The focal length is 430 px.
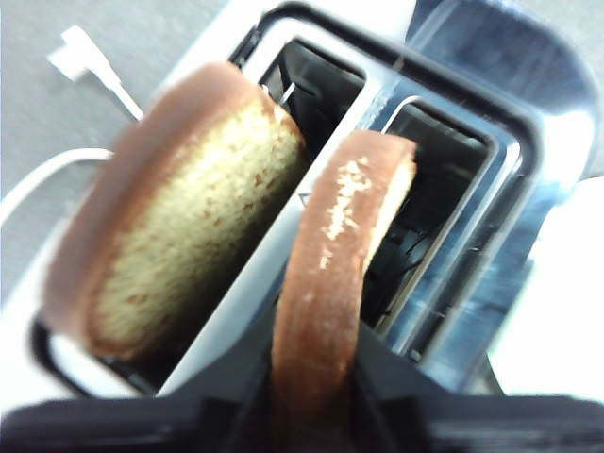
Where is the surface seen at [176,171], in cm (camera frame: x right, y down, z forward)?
(-4.0, -1.7, 13.0)

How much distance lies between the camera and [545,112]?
15.8 centimetres

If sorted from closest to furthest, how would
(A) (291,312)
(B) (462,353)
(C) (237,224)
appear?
(A) (291,312) → (B) (462,353) → (C) (237,224)

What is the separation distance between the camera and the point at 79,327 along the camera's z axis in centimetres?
13.2

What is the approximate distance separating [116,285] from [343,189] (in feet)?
0.279

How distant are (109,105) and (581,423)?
1.360ft

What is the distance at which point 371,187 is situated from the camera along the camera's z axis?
0.307 ft

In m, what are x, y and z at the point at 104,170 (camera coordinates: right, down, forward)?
(-0.060, -0.017, 0.126)

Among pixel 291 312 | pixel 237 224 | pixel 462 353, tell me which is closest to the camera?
pixel 291 312

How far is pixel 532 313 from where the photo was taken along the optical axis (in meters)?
0.310

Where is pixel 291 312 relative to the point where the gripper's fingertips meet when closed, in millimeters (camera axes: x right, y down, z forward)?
(-4, -9, -44)

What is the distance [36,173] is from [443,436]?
16.25 inches

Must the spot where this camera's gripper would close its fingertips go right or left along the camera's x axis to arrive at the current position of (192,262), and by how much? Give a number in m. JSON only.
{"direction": "left", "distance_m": 0.044}

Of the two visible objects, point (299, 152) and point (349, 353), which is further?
point (299, 152)

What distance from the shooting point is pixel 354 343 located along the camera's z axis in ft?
0.296

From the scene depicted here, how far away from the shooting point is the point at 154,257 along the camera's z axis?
143 mm

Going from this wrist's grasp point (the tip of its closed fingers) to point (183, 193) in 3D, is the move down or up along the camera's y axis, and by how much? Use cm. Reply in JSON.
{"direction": "up", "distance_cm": 3.8}

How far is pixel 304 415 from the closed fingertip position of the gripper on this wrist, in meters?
0.044

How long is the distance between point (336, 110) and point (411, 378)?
131 mm

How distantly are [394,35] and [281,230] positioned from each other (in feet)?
0.294

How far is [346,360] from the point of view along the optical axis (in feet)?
0.291

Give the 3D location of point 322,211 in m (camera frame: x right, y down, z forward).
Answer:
(0.003, -0.003, 0.092)

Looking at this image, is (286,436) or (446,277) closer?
(286,436)

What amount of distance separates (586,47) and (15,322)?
0.434m

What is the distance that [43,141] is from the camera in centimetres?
38.4

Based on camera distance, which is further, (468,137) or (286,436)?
(468,137)

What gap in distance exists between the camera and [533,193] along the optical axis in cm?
15.4
